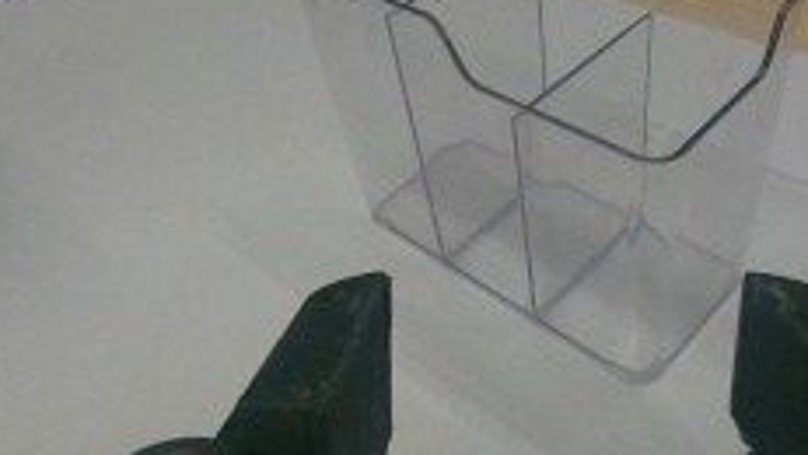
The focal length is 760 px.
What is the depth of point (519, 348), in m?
0.239
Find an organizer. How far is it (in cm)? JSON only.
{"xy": [554, 99], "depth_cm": 19.4}
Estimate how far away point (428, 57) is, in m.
0.192
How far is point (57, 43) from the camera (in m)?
0.396
